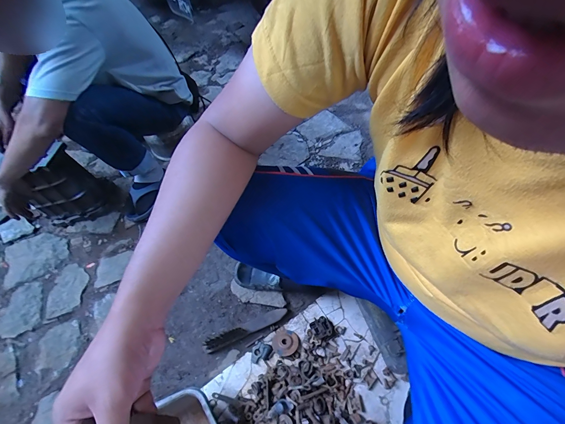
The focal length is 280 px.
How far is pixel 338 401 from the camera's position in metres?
0.679

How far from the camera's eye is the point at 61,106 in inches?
24.76

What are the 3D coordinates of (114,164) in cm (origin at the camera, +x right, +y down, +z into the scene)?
(-51.7, -14.6, 86.9)

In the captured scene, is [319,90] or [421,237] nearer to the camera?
[319,90]

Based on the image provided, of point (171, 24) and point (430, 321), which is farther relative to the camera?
point (171, 24)

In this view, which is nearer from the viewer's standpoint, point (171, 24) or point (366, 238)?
point (366, 238)

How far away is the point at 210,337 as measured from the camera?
0.789 metres

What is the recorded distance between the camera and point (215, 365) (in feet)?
2.454

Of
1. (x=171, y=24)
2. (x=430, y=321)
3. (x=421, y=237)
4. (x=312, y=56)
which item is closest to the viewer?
(x=312, y=56)

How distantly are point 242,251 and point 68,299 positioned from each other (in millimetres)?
729

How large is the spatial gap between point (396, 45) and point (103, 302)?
3.189ft

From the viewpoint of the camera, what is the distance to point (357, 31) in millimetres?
213

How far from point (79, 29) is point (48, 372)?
851 mm

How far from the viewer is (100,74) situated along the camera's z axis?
0.701m

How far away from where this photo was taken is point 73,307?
0.840 meters

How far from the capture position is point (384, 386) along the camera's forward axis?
0.692 m

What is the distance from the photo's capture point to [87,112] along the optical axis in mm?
664

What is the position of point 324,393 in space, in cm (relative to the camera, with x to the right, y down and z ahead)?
(10.2, 43.9, 68.2)

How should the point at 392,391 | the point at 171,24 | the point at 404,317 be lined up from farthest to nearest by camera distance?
the point at 171,24, the point at 392,391, the point at 404,317

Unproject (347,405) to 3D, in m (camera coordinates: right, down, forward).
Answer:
(0.156, 0.462, 0.674)

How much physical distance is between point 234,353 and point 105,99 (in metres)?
0.744

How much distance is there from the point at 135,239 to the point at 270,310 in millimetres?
518

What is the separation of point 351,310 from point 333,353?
0.413ft
